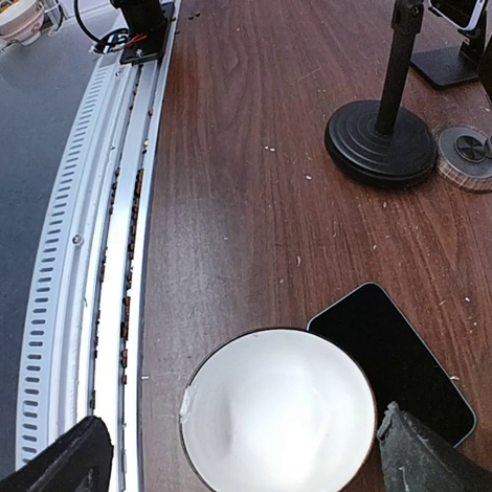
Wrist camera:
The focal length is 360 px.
(1) If a hook dragged the phone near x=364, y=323 horizontally until it lined up with the picture's centre, would it move left or right?
Solution: left
(2) When the gripper slides sideways to push the phone, which side of the gripper trails, right or left, from the camera's view?
Solution: left
